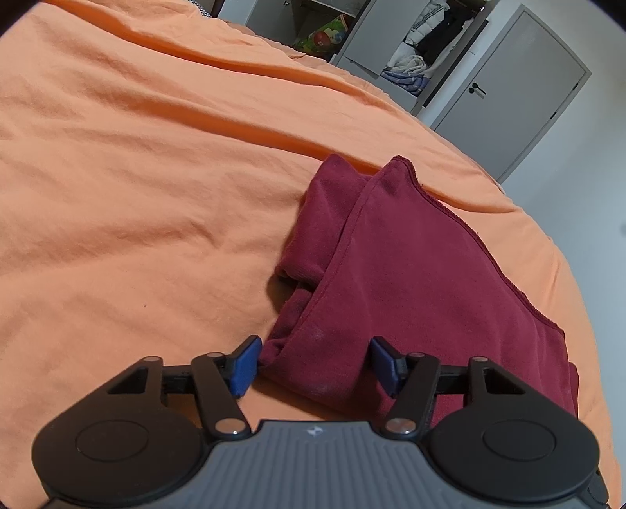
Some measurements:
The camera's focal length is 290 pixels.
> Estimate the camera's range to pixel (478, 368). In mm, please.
~86mm
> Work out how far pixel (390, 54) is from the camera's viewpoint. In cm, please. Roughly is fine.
~201cm
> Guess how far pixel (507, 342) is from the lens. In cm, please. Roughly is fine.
~24cm
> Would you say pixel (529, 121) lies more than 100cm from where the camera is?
yes
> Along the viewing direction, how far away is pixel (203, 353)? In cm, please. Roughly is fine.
~13cm
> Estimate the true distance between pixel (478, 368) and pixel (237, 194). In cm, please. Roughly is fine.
~20cm
